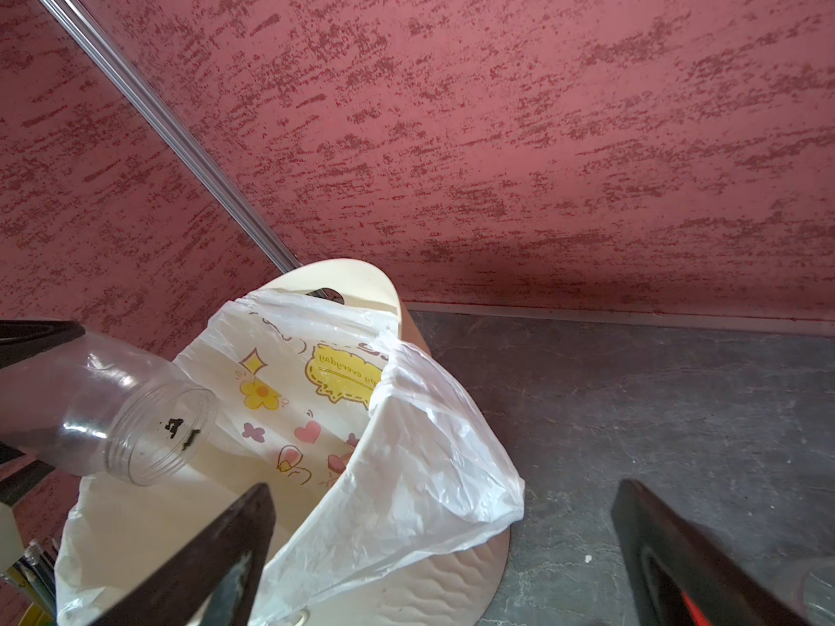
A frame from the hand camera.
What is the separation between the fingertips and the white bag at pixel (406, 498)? 10.3cm
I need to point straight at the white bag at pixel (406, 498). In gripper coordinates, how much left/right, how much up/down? 1.9cm to the left, 8.1cm down
